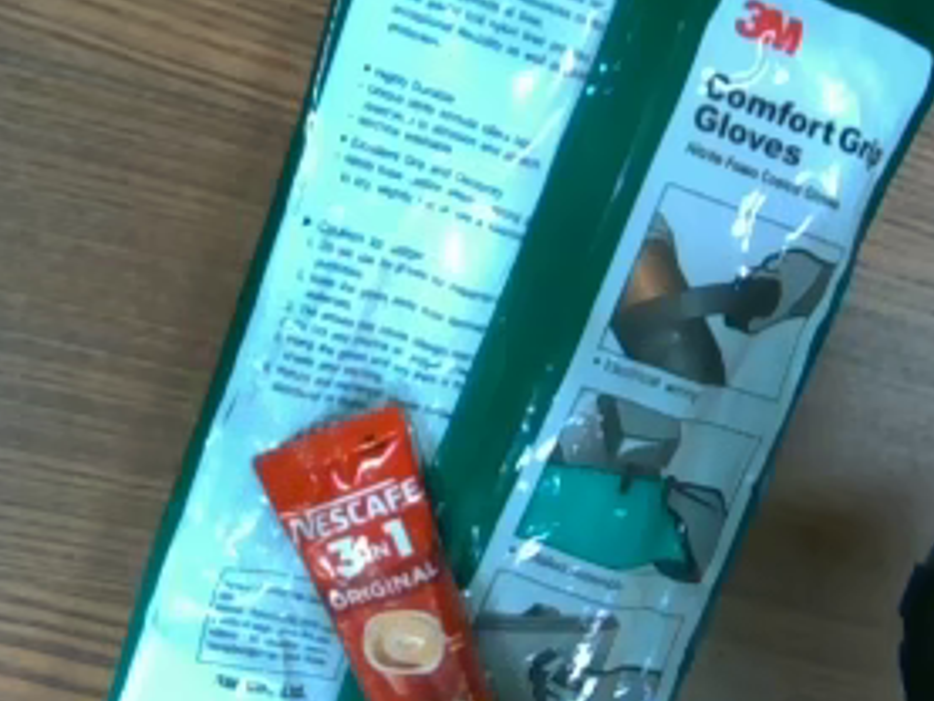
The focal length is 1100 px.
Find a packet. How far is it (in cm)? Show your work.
Pixel: (338, 473)
Edges: (346, 650), (464, 612)
Apparent size = sqrt((464 - 346)^2 + (650 - 612)^2) = 124 px
Actual size: about 2.7 cm
Distance from the camera = focal length * actual size / apparent size = 1100 * 2.7 / 124 = 24.0 cm
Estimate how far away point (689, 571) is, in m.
0.25
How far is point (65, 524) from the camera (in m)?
0.24
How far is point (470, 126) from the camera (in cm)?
22.8
